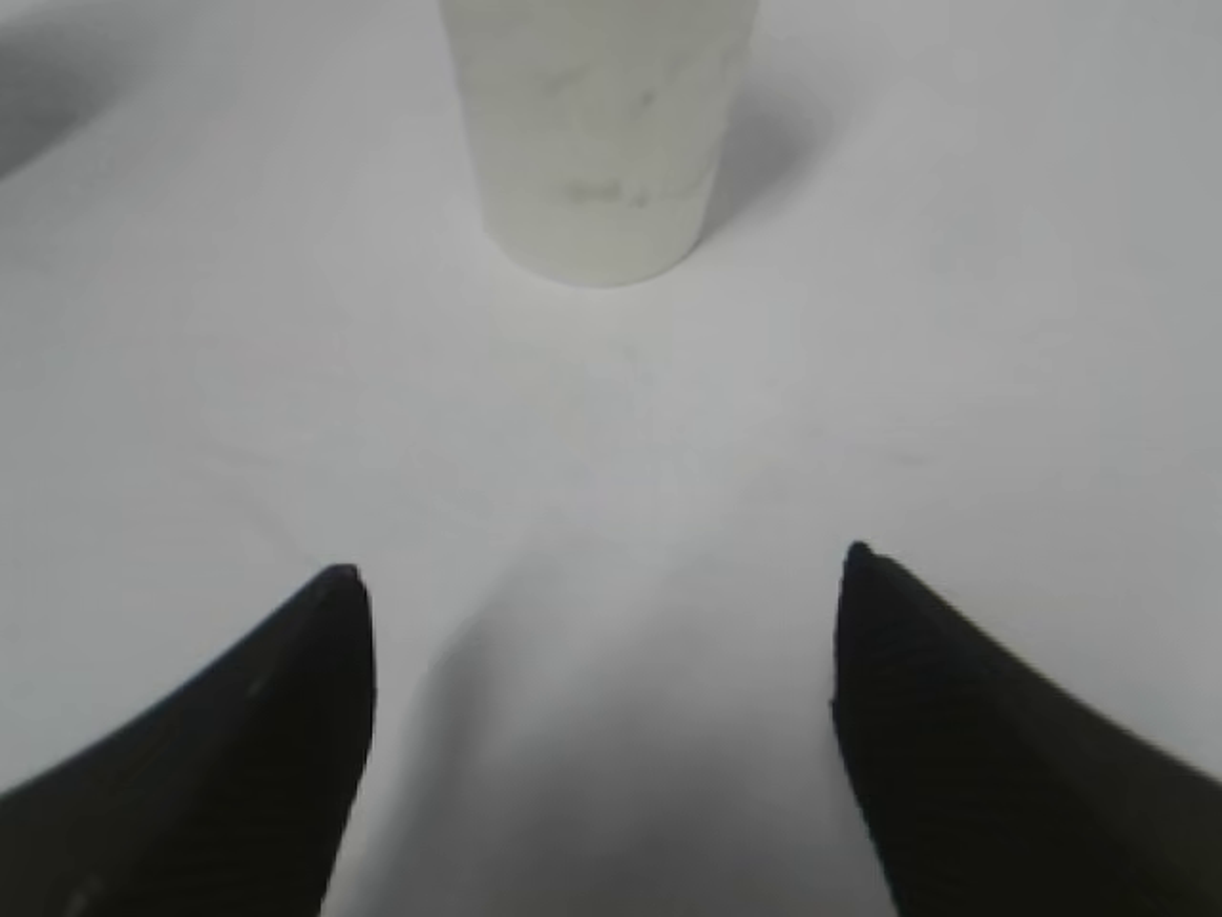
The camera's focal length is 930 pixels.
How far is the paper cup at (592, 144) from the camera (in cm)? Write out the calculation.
True size ≈ 5.2 cm
Opposite edges: (468, 144), (722, 144)
Size in the image = 722 - 468 = 254 px
Distance = focal length * true size / size in the image = 930 * 5.2 / 254 = 19.0 cm
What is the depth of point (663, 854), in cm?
13.7
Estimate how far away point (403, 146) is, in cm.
24.5
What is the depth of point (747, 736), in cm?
14.8
